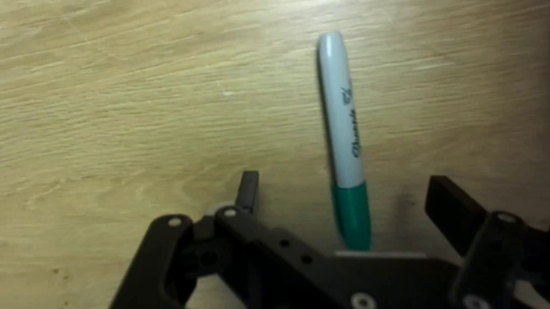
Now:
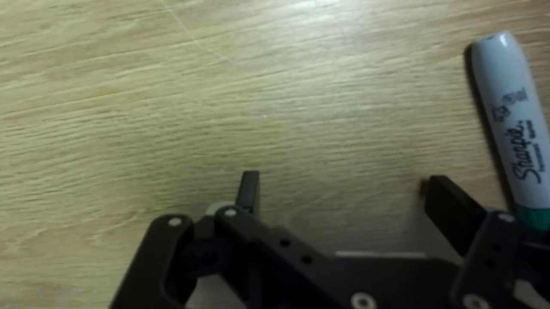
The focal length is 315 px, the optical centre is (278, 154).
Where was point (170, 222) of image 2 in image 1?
on the gripper
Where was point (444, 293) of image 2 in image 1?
on the gripper
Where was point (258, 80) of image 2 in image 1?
[140, 73]
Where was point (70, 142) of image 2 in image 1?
[1, 124]
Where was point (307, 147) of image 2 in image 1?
[187, 127]
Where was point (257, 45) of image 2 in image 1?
[136, 44]
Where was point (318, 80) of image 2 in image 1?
[187, 71]
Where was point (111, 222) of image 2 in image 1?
[40, 190]
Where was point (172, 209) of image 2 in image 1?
[86, 179]
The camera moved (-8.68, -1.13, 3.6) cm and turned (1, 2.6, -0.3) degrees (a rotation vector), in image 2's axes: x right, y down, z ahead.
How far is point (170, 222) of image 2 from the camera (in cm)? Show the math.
Same point in image 1: it moves with the camera, so can't triangulate
Depth ≈ 10.6 cm
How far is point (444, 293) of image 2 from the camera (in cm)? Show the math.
Same point in image 1: it moves with the camera, so can't triangulate
Depth ≈ 8.2 cm
